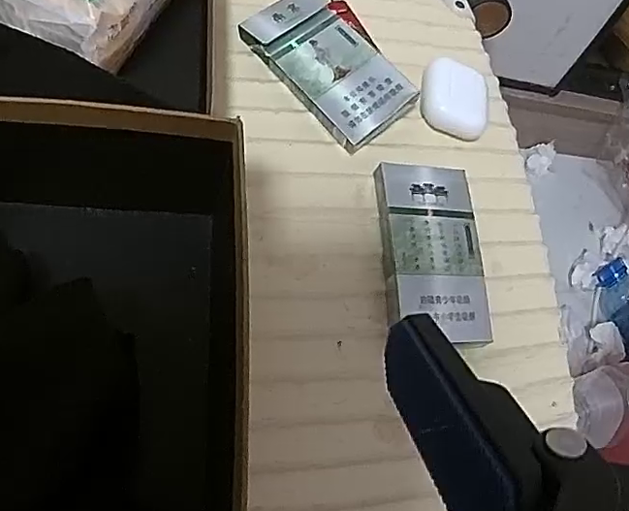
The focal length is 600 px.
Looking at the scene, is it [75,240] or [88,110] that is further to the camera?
[75,240]

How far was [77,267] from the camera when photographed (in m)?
0.25

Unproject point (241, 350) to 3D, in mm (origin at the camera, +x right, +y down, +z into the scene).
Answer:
(-22, 29, 182)

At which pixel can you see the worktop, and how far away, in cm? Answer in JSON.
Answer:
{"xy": [315, 374], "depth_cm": 26.8}

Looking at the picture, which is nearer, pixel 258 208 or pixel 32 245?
pixel 32 245

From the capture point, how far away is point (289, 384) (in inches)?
10.35

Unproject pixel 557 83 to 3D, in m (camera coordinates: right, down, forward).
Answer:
(0.278, -0.174, 0.605)

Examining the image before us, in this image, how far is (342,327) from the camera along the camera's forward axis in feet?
0.92

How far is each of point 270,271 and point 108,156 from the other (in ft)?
0.32

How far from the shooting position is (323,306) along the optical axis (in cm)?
28.1

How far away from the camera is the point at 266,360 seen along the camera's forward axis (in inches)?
10.40

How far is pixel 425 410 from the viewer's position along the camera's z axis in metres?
0.10

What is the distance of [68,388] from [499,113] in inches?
11.73

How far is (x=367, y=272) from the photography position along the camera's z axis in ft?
0.96

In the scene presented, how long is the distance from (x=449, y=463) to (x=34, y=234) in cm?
21.9

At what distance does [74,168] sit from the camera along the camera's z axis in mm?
225

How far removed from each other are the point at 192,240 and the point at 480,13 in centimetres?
30.4

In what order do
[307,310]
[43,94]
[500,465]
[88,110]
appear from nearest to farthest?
[500,465], [88,110], [43,94], [307,310]
